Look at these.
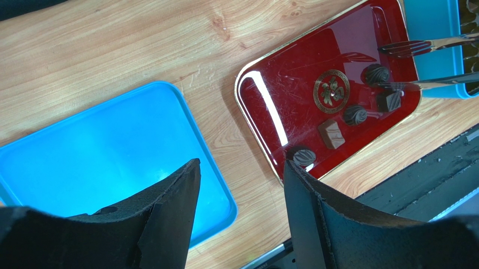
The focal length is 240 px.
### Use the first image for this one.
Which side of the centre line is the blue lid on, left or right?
left

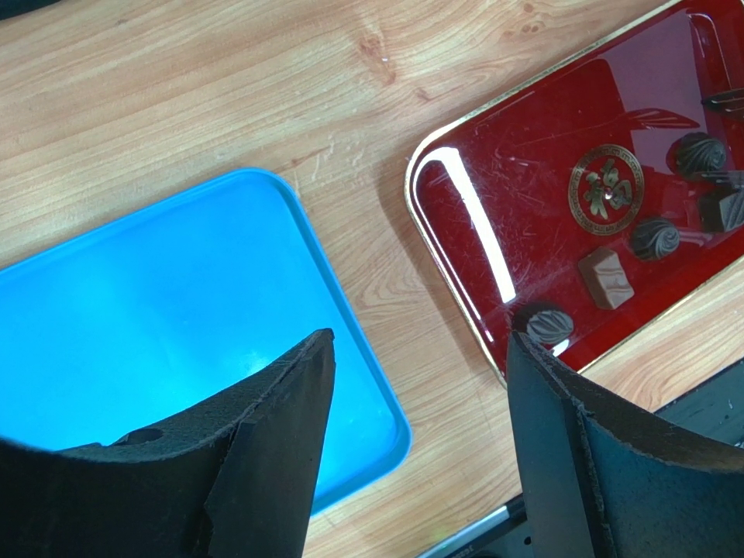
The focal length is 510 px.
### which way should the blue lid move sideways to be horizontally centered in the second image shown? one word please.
right

